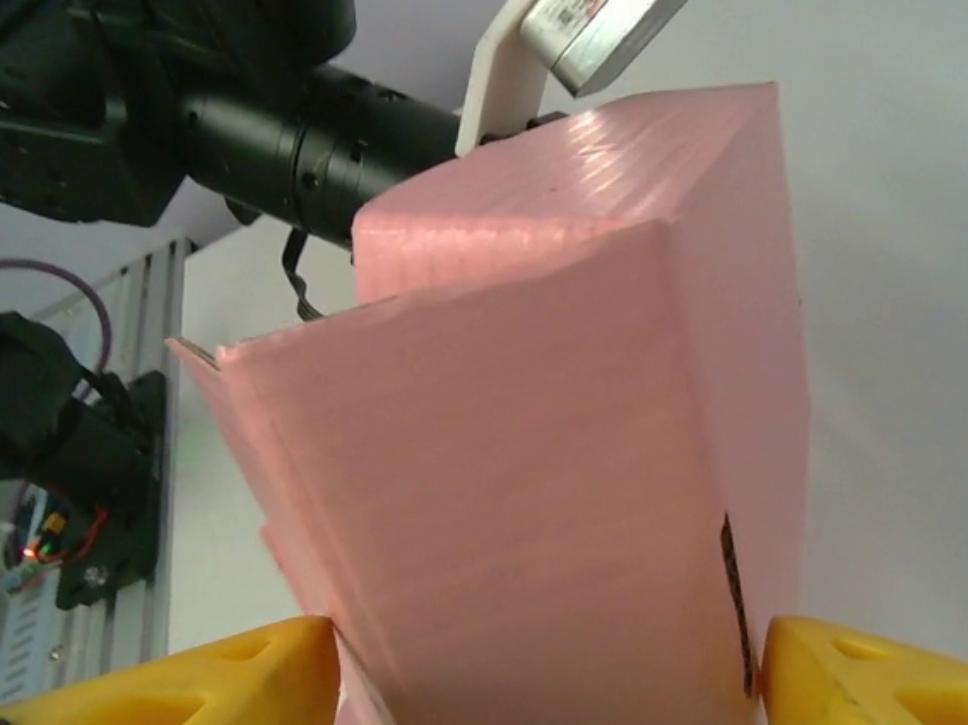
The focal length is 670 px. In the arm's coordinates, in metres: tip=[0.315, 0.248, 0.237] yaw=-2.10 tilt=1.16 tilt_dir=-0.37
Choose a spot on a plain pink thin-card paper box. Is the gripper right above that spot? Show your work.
Plain pink thin-card paper box: at (531, 460)
Going straight down, the gripper lands at: (557, 644)
Error right in the picture ≈ 0.006 m (measured parallel to the ground, though from here the point appears left of the landing spot)
Error up in the picture ≈ 0.013 m
Picture right, in the arm's axes = (cos(yaw), sin(yaw)) = (cos(-2.10), sin(-2.10)) = (-0.505, -0.863)
Picture up, in the arm's axes = (-sin(yaw), cos(yaw)) = (0.863, -0.505)
Move = error right × picture right + error up × picture up = 0.006 × (-0.505, -0.863) + 0.013 × (0.863, -0.505) = (0.008, -0.012) m
New position = tip + move = (0.315, 0.248) + (0.008, -0.012) = (0.323, 0.236) m
Distance to move = √(0.008² + (-0.012)²) = 0.014 m
Lined up (within 0.02 m)? 0.014 < 0.02, so yes
